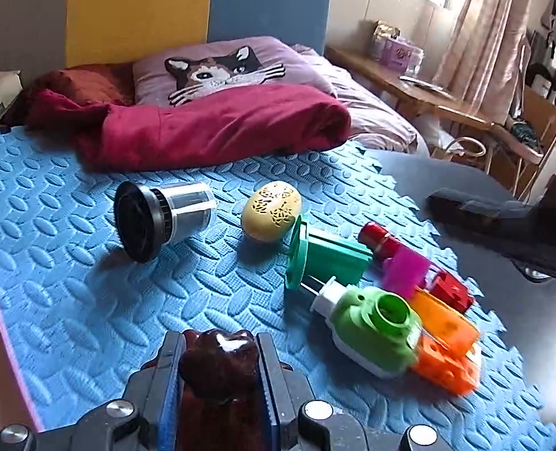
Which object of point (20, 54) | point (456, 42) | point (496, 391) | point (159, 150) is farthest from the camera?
point (456, 42)

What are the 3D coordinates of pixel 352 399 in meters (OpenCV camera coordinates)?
(0.052, 0.109, 0.201)

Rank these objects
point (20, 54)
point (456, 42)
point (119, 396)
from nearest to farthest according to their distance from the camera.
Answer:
point (119, 396), point (20, 54), point (456, 42)

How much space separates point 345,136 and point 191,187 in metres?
0.246

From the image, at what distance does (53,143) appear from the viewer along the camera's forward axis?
330mm

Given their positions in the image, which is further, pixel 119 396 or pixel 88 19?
pixel 88 19

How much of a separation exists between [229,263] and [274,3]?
89.3cm

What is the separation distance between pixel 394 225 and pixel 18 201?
0.380 metres

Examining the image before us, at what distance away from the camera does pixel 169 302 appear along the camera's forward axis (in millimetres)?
220

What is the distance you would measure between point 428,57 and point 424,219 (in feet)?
4.763

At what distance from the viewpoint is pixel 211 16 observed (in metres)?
0.807

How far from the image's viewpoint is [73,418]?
0.462 ft

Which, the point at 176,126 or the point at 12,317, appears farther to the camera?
the point at 176,126

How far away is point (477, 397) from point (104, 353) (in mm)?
278

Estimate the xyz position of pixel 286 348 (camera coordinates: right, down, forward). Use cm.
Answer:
(0.7, 7.9, 21.7)

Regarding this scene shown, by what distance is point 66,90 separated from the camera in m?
0.460

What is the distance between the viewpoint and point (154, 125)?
33.3cm

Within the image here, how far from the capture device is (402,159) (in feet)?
1.883

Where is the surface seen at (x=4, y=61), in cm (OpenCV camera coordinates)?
(-68.1, -45.7, 62.5)

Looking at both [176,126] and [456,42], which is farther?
[456,42]

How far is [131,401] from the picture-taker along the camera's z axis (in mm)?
70

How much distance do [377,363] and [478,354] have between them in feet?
0.340

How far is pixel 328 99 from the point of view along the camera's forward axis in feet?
1.339
